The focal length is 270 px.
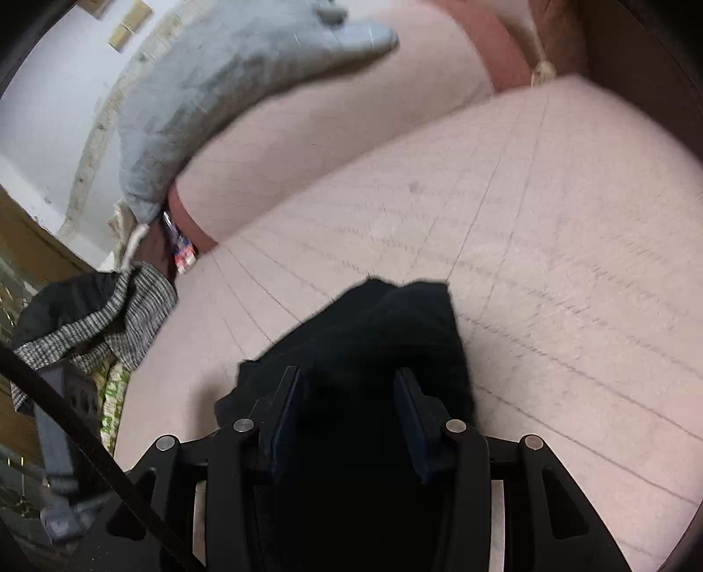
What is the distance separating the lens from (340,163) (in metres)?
0.404

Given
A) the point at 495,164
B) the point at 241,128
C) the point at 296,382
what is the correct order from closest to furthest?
1. the point at 296,382
2. the point at 495,164
3. the point at 241,128

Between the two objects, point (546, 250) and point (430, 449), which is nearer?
point (430, 449)

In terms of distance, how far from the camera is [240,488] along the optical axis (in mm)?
51

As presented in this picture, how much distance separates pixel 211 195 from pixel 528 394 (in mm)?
563

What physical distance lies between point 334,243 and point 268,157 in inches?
9.95

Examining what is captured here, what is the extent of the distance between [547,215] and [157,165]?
0.636m

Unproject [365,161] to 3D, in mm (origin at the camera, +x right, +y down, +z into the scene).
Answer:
(26, -208, 357)

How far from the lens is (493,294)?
158 mm

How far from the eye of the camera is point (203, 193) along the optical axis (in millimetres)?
455

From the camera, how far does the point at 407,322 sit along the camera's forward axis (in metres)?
0.142

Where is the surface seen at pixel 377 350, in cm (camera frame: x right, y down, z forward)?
(1.5, 2.4, 13.5)

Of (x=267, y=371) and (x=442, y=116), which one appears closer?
(x=267, y=371)

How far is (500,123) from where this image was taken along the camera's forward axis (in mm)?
234

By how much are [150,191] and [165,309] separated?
27.6 centimetres

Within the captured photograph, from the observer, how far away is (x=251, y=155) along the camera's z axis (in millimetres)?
398

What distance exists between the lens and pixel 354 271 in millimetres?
239

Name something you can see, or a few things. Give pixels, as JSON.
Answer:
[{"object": "grey pillow", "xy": [229, 74]}]
